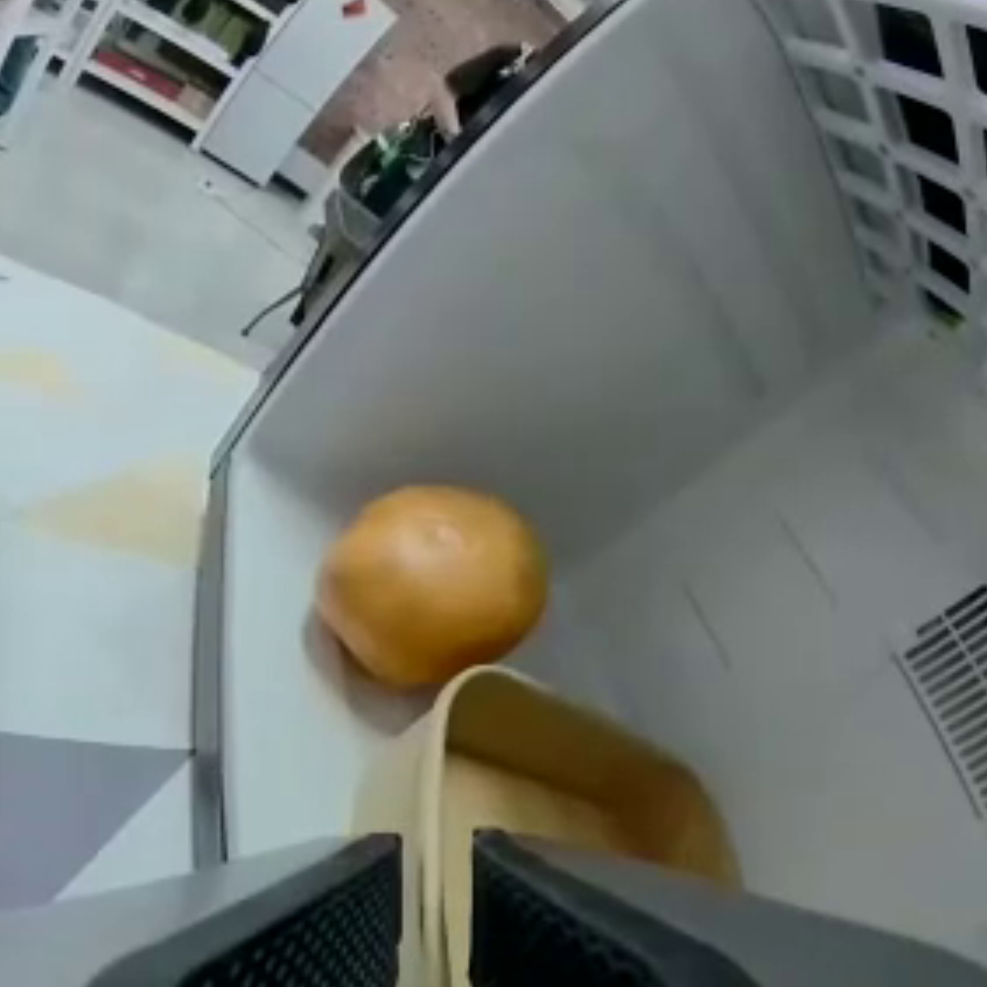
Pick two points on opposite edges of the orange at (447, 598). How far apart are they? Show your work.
True span ≈ 6.9 cm
Edge pixels: (360, 511), (506, 657)
Span in pixels = √((506 - 360)² + (657 - 511)²) = 206 px
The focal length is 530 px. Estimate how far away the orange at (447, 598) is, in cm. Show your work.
Depth = focal length · true span / span in pixels = 530 · 6.9 / 206 = 17.8 cm
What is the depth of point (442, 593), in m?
0.162
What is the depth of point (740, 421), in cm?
24.1
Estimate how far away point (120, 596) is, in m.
0.196
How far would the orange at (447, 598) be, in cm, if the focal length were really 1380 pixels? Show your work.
Depth = focal length · true span / span in pixels = 1380 · 6.9 / 206 = 46.2 cm
